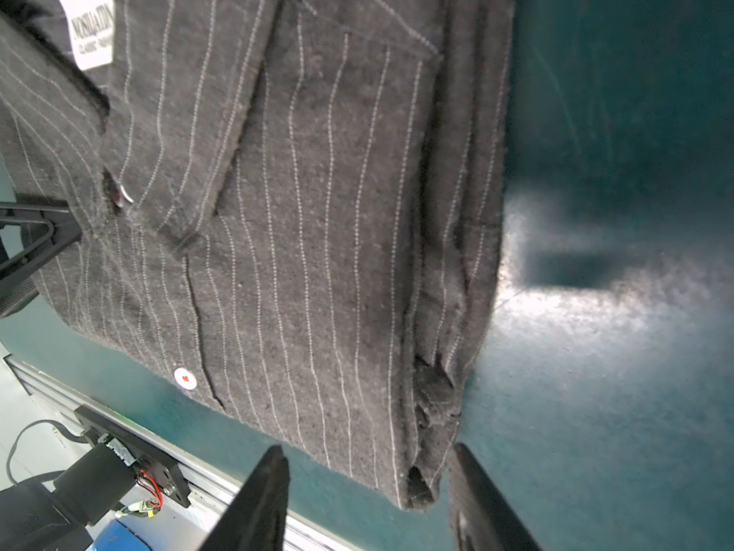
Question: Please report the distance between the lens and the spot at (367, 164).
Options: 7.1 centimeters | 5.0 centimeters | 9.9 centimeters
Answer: 9.9 centimeters

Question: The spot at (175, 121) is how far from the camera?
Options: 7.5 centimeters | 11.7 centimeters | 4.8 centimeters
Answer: 11.7 centimeters

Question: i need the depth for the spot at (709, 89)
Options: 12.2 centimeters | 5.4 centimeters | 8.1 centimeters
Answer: 8.1 centimeters

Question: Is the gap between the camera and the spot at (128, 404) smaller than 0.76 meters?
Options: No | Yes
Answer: Yes

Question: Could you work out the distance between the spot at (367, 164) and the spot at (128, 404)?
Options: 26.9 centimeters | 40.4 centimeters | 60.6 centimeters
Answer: 40.4 centimeters

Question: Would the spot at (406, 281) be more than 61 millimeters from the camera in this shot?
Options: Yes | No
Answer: Yes

